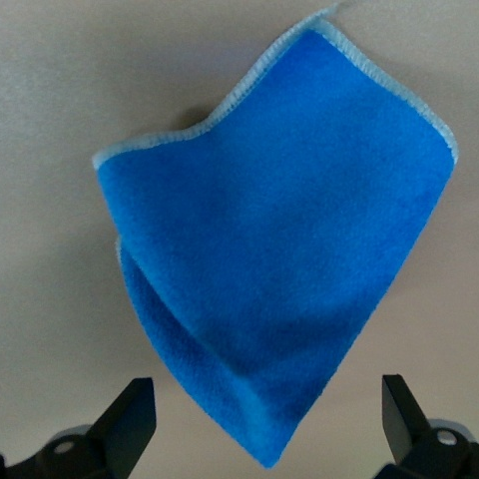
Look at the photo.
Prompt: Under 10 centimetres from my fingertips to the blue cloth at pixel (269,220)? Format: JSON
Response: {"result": true}

